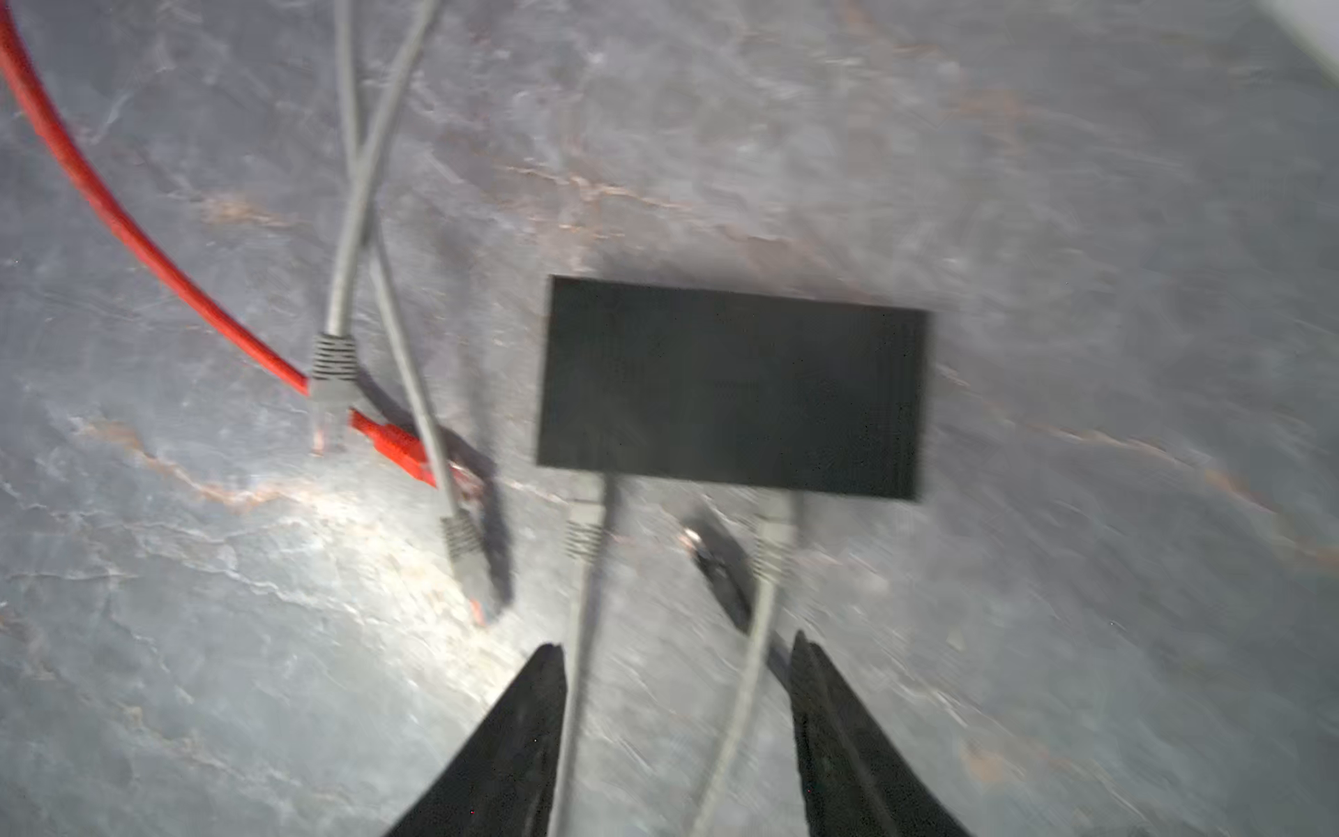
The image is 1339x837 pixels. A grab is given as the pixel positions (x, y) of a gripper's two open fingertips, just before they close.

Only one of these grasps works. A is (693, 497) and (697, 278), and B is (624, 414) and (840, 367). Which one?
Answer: A

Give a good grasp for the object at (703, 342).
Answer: [[719, 508], [737, 276]]

